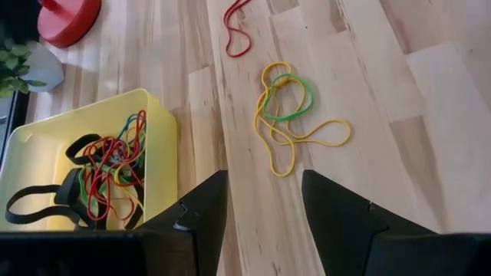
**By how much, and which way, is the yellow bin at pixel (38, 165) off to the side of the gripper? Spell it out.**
fourteen inches to the left

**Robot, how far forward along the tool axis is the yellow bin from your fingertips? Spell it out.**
ten inches

